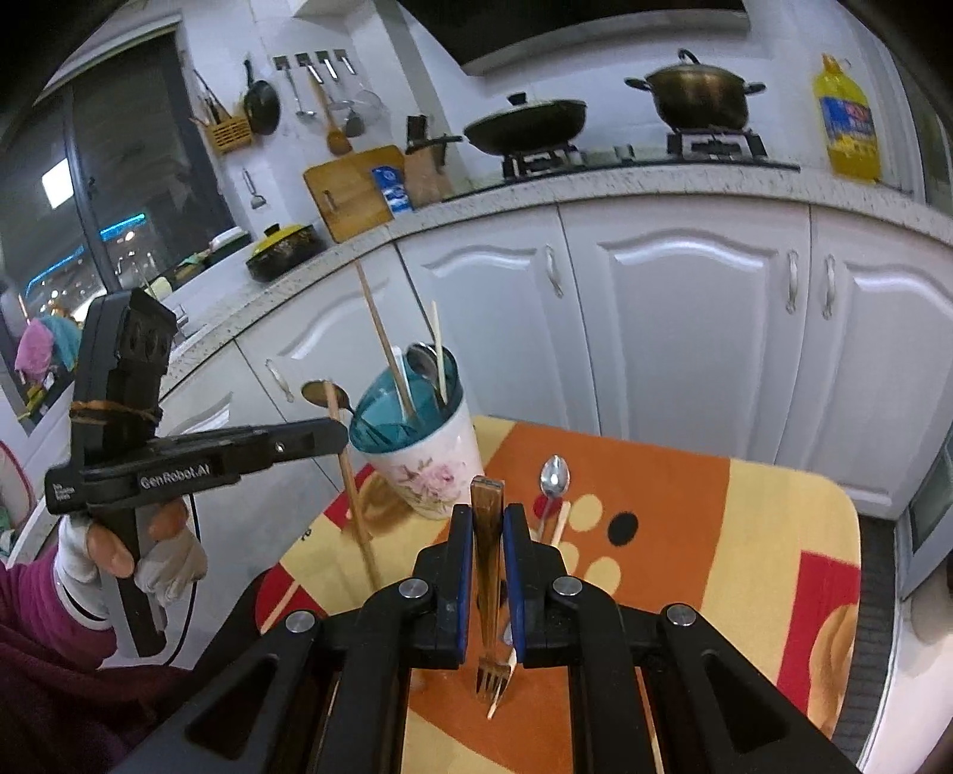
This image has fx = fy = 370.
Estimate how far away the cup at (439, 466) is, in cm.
35.8
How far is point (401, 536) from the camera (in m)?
0.38
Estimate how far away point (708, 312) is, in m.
0.53
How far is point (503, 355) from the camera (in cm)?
90.8
